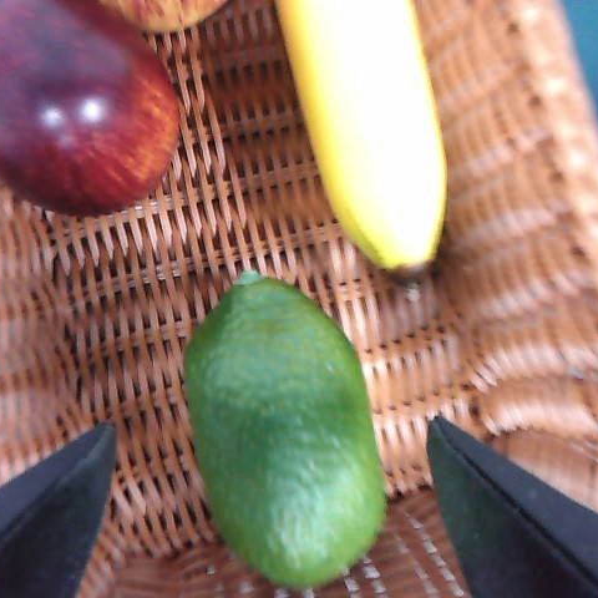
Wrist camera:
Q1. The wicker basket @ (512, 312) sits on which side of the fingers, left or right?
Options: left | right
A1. right

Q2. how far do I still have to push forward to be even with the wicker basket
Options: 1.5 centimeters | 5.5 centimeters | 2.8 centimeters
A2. 5.5 centimeters

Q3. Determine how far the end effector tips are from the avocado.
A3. 1.6 centimeters

